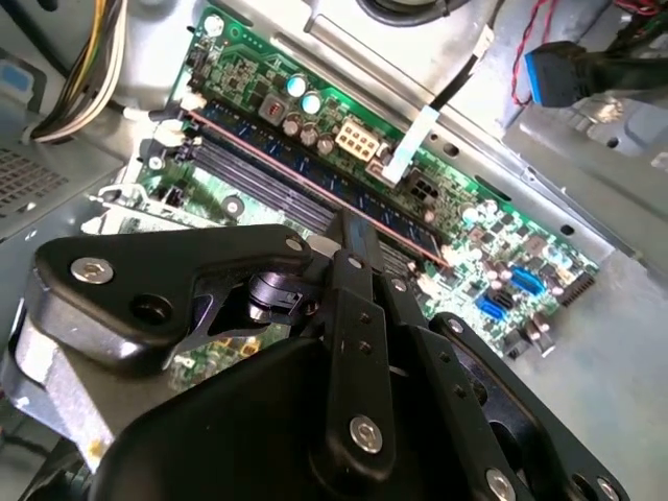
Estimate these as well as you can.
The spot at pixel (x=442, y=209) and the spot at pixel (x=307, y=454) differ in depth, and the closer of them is the spot at pixel (x=307, y=454).
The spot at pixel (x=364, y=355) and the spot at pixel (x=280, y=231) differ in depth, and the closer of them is the spot at pixel (x=364, y=355).
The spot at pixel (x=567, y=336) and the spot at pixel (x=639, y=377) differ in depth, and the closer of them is the spot at pixel (x=639, y=377).
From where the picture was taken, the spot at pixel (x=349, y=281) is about 11.0cm away.
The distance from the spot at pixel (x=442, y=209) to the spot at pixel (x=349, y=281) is 12.5cm.
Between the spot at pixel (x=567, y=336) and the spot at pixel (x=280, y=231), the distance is 20.0cm.
